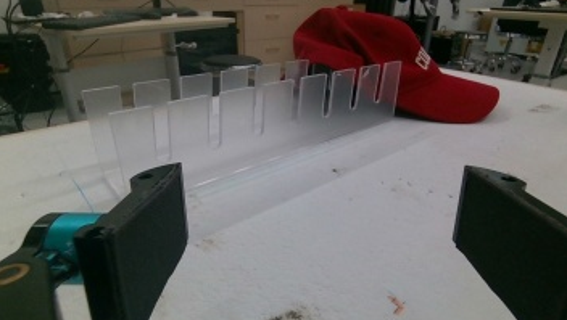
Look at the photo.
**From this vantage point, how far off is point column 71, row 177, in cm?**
Somewhere near 27.8 cm.

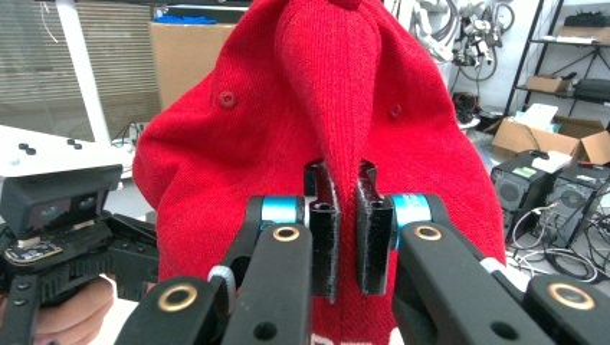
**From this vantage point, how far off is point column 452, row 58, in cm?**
Somewhere near 267.6 cm.

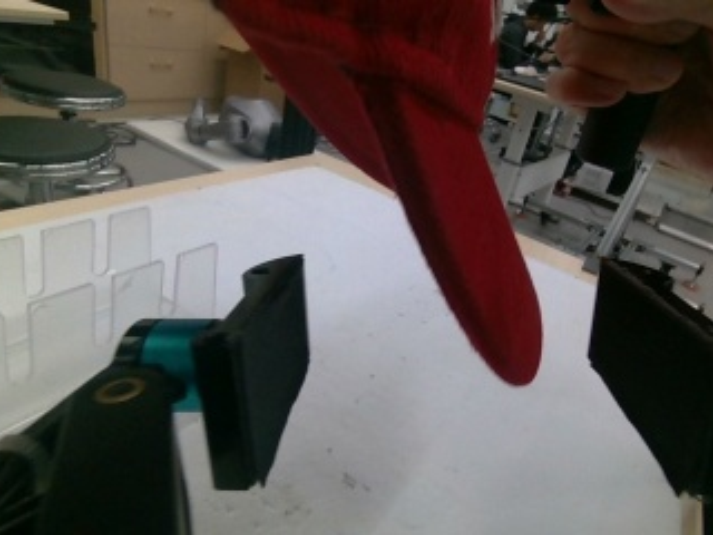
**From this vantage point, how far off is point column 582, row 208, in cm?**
Somewhere near 277.0 cm.

